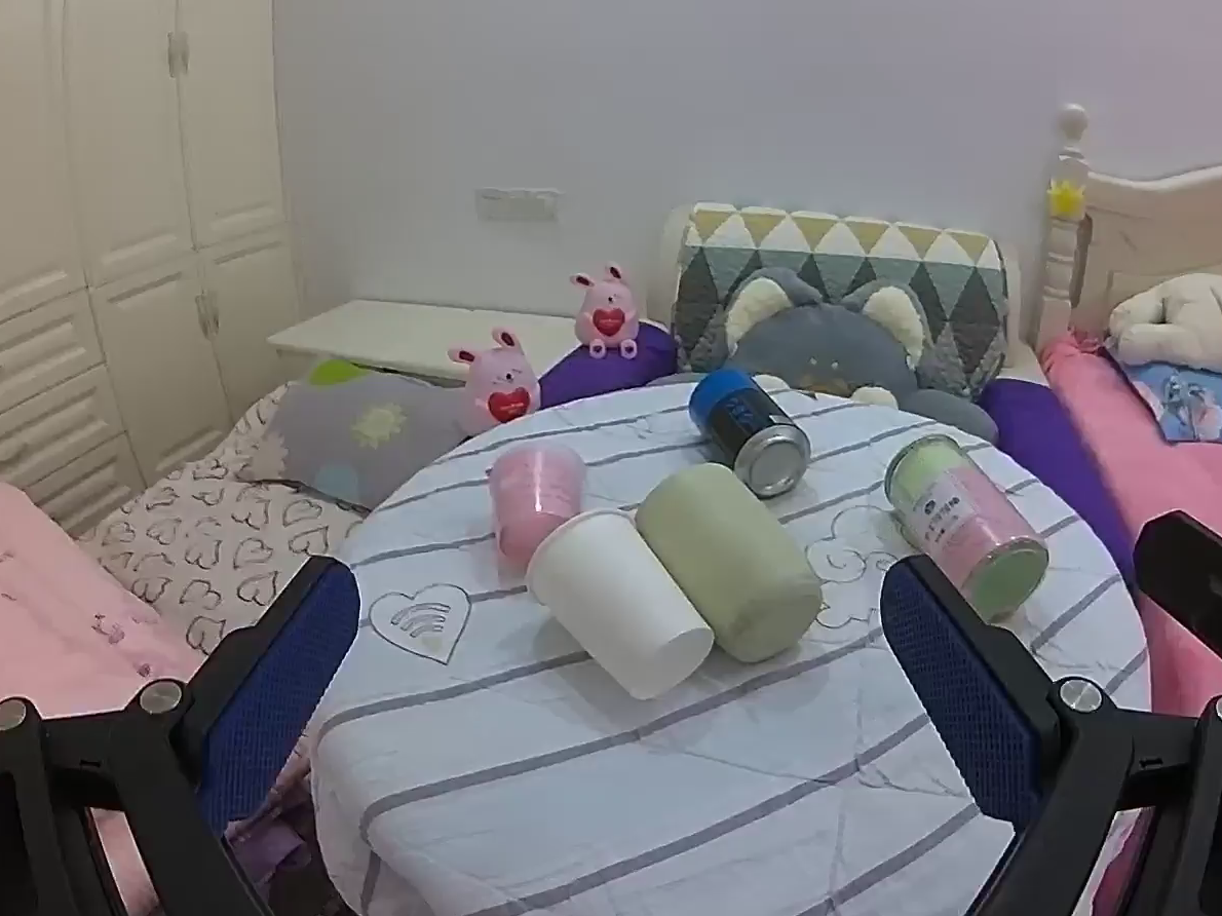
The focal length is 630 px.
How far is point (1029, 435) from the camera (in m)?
0.80
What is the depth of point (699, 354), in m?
1.21
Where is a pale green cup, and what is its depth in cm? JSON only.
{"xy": [728, 561], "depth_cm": 31.6}
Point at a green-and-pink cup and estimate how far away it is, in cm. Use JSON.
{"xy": [964, 530], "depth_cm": 32.7}
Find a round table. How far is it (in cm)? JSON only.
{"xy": [631, 812], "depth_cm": 23.1}
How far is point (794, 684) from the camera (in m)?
0.30
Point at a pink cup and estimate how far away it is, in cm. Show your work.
Pixel: (533, 504)
Edge pixels: (493, 514), (581, 502)
Span in the image = √((581 − 493)² + (514 − 502)²) = 89 px
Physical span ≈ 5.6 cm
Distance = focal length × physical span ÷ span in the image = 630 × 5.6 ÷ 89 = 39.6 cm
